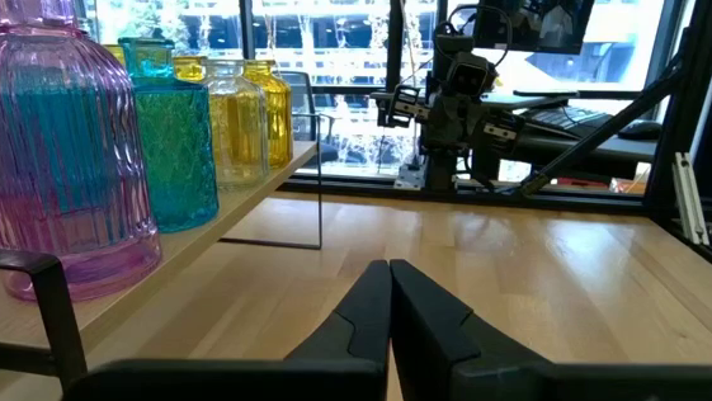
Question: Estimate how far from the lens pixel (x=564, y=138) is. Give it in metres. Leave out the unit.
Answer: 0.708

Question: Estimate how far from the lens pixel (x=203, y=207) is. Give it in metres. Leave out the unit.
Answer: 0.287

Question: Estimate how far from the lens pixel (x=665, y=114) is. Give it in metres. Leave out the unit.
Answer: 0.646

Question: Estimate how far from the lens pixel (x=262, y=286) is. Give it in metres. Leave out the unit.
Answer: 0.462

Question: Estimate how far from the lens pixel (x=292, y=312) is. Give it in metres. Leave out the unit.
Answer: 0.414

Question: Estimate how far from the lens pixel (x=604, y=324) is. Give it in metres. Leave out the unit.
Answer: 0.402

